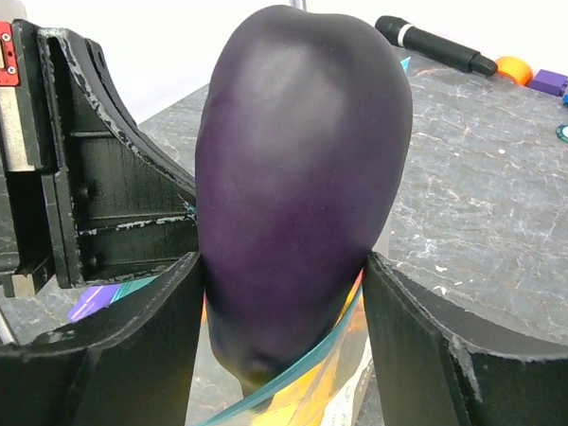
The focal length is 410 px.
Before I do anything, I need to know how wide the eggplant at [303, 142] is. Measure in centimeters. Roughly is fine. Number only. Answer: 6
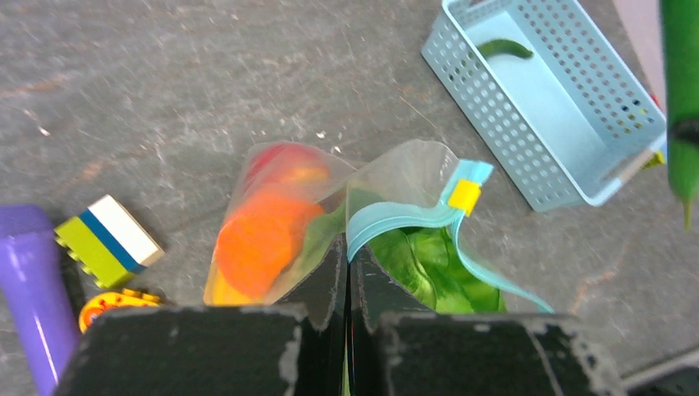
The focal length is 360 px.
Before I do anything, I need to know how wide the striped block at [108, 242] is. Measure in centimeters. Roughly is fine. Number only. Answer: 7
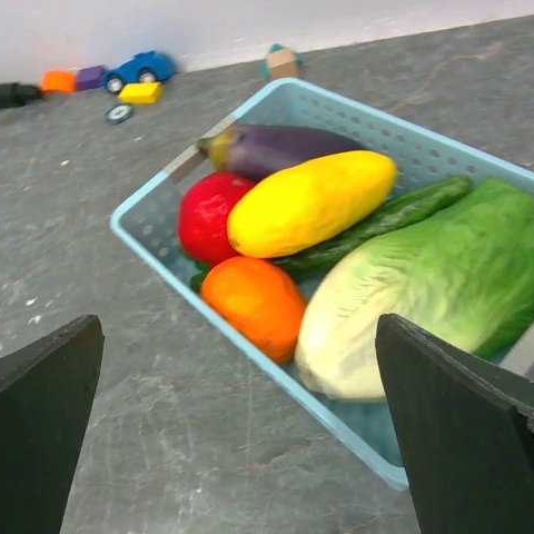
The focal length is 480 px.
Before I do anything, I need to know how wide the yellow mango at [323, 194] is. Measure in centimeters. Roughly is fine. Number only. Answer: 5
